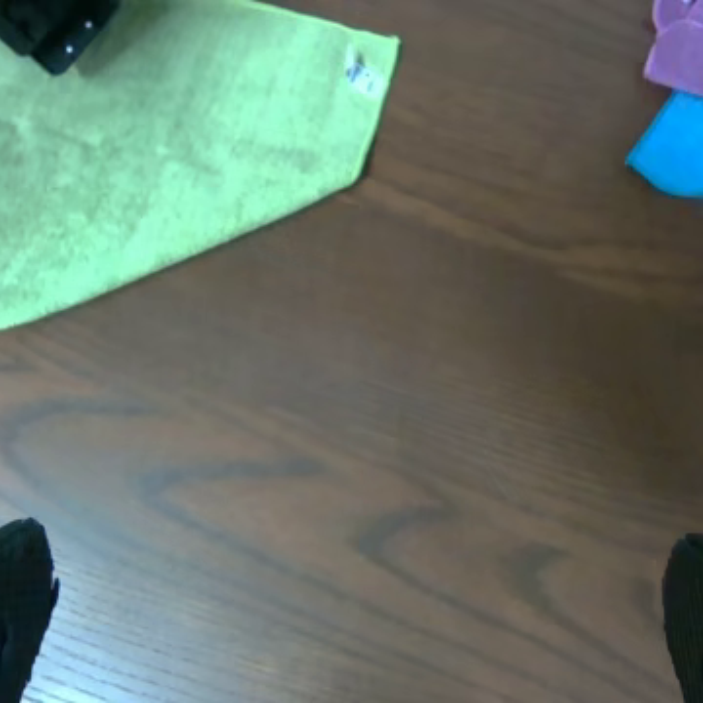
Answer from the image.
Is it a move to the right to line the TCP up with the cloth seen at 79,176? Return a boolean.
False
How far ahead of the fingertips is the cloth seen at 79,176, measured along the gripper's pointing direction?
About 371 mm.
